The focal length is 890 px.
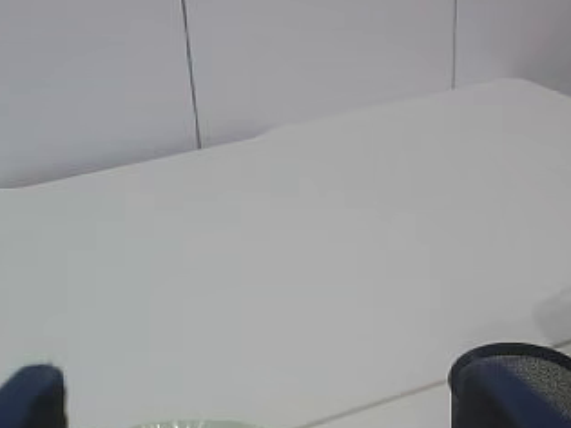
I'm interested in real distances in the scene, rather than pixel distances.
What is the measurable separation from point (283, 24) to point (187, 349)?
542mm

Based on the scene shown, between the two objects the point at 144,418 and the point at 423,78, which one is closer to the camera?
the point at 144,418

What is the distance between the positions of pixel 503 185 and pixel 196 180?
35.3cm

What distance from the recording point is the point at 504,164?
1.05 metres

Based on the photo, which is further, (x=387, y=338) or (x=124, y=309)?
(x=124, y=309)

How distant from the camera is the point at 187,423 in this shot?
0.59 m

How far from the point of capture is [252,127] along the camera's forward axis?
119.6 centimetres

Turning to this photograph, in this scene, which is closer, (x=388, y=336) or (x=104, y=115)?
(x=388, y=336)

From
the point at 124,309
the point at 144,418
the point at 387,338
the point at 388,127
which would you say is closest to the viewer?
the point at 144,418

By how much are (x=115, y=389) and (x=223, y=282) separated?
0.17 metres

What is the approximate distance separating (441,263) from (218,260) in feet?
0.71

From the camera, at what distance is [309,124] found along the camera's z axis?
120.4 cm

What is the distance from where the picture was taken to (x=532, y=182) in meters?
1.00

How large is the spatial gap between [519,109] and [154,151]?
1.594 feet

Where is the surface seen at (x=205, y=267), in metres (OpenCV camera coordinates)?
(-0.079, 0.053, 0.874)

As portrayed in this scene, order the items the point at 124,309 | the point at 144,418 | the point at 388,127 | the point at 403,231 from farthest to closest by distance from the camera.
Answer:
the point at 388,127
the point at 403,231
the point at 124,309
the point at 144,418

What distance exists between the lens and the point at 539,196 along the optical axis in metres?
0.97

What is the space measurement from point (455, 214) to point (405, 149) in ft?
0.60

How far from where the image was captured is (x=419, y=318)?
0.78m

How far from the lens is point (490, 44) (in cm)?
129.2

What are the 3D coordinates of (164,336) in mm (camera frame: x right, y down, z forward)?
(-106, 106, 774)

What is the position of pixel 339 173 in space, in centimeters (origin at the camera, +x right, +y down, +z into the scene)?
(6.4, -4.8, 105.4)

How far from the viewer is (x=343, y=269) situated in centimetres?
85.6
